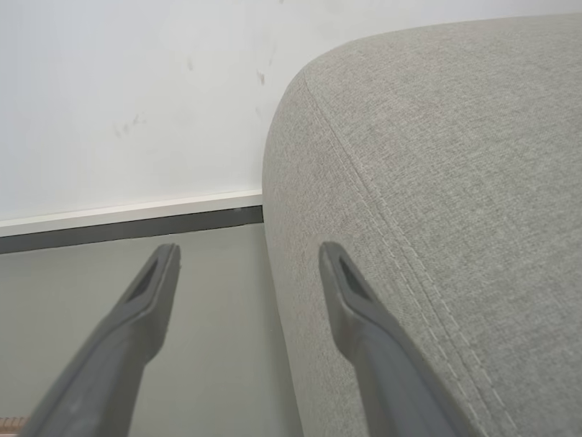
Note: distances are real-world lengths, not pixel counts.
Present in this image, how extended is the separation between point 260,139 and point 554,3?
40.5cm

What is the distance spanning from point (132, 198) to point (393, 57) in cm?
44.6

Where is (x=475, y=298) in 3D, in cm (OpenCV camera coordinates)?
(6.3, 2.7, 12.2)

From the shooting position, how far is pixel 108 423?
5.8 centimetres

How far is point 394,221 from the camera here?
160 mm

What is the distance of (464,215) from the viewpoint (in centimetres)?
14.3

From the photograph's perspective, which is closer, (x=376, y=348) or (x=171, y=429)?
(x=376, y=348)

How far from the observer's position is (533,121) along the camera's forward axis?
0.552 feet

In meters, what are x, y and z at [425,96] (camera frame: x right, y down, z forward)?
(0.074, -0.067, 0.203)

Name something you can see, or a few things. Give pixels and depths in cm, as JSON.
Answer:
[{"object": "dark skirting", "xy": [17, 241], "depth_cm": 56.9}]

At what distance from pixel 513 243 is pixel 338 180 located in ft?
0.311

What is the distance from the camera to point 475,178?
15.3cm

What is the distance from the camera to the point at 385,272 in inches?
5.91

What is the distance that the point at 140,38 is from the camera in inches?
16.16

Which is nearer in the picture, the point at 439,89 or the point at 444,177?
the point at 444,177

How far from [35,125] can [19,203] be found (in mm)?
151

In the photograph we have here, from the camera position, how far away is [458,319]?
0.121 m
